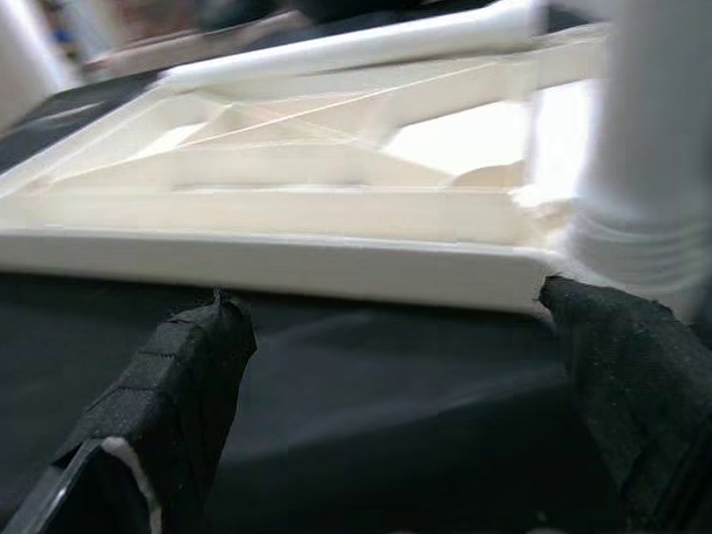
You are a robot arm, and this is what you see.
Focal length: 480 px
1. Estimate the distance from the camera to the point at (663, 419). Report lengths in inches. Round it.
3 in
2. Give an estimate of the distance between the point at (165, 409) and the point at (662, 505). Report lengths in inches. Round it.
3 in
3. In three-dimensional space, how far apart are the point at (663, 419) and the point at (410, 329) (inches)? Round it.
6 in
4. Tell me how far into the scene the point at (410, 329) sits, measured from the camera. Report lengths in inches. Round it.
9 in
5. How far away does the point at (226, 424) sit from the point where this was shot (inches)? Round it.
3 in
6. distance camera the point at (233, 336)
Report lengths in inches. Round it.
4 in
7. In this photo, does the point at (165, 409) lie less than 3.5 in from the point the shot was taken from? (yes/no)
yes
